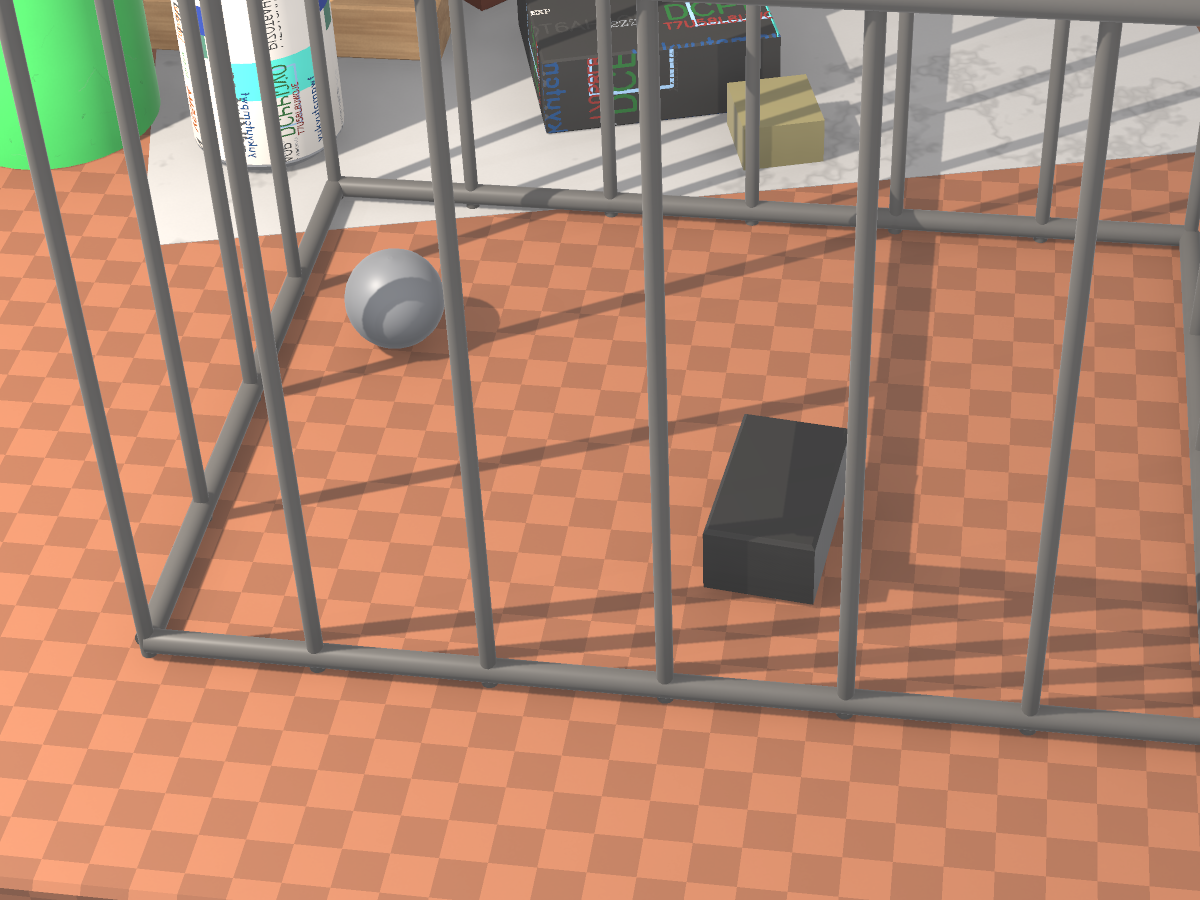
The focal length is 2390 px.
Prompt: Looking at this photo, is the spot at [1172, 11] or the spot at [379, 364] farther from where the picture was taken?
Options: the spot at [1172, 11] | the spot at [379, 364]
Response: the spot at [379, 364]

Prompt: Estimate the distance between the camera and the ball at [394, 298].
Options: 116.2cm | 72.9cm
Response: 72.9cm

Prompt: Distance of the ball at [394, 298] relative to the spot at [1148, 134]?
Options: 27.8cm | 15.9cm
Response: 27.8cm

Prompt: What's the camera's distance to the block at [776, 509]?
Options: 109.4cm | 65.4cm | 39.1cm | 182.9cm
Response: 65.4cm

Prompt: Relative to the camera, is the spot at [843, 312] nearer than the spot at [442, 678]?
Options: No | Yes
Response: No

